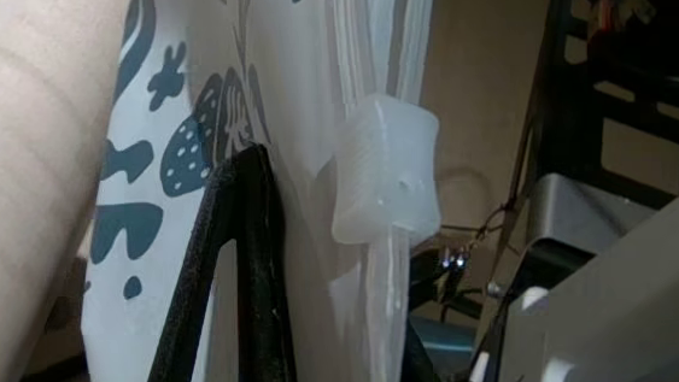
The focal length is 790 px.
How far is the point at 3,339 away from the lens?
0.666 feet

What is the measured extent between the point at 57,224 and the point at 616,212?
405mm

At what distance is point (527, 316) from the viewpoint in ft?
1.53

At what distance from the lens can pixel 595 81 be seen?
0.60 metres

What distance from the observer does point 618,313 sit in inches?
14.98

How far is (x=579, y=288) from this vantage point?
42.4cm

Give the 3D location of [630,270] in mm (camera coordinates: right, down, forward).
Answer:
(129, 36, 382)

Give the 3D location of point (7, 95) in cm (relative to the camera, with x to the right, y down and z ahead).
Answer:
(-9.9, -2.9, 22.4)

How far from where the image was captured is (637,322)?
37.6 cm

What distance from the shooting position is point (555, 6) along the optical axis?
0.64 m

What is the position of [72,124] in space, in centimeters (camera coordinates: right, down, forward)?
(-8.3, -2.1, 23.5)

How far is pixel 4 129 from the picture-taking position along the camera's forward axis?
8.62 inches

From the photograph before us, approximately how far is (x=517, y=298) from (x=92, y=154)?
32.5 centimetres

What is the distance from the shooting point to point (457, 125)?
1.33m
